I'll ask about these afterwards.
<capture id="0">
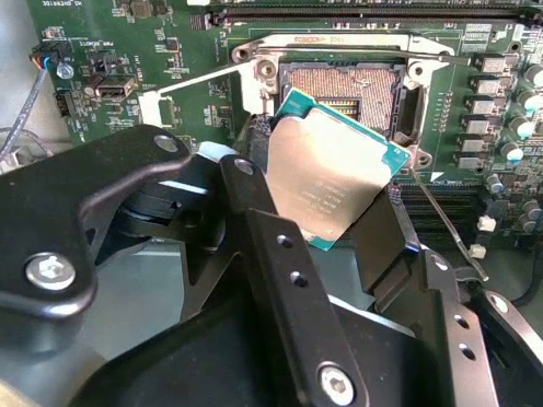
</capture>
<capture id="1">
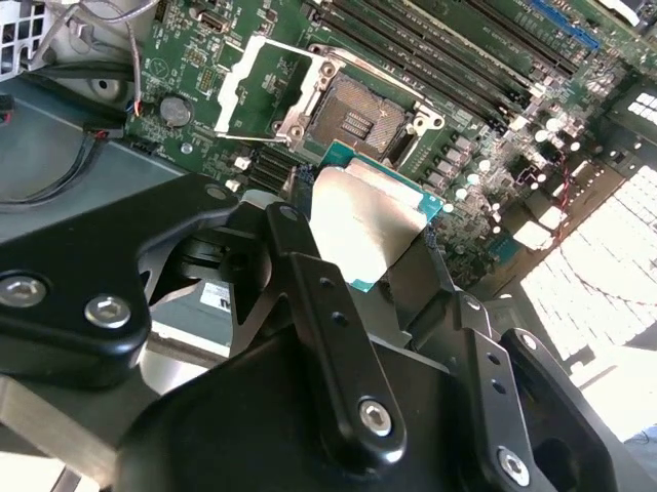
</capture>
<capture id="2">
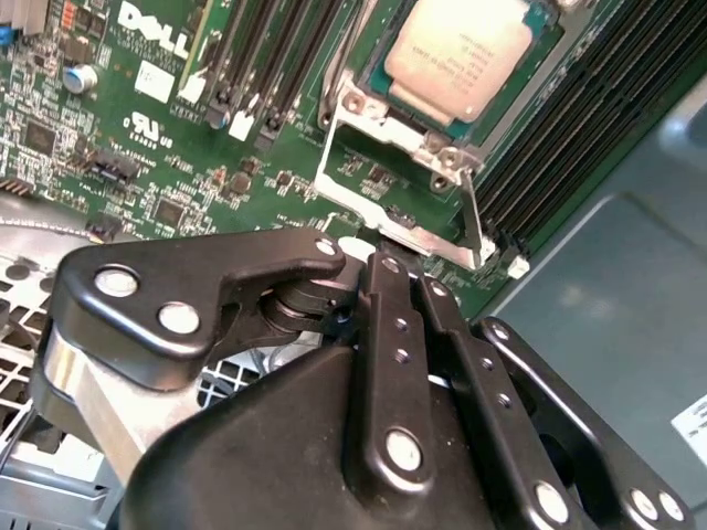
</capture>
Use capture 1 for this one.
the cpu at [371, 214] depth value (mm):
145
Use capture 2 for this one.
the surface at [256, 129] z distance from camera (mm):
167
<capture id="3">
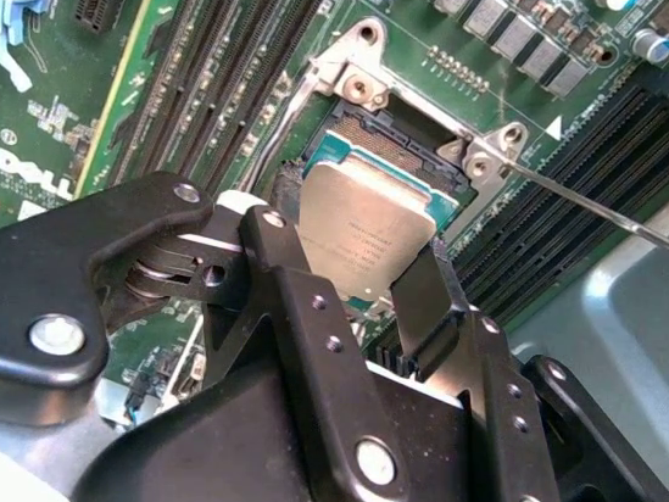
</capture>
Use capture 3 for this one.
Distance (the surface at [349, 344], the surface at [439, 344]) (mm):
55
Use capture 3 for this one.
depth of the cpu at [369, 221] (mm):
145
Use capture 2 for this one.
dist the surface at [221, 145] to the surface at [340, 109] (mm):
53
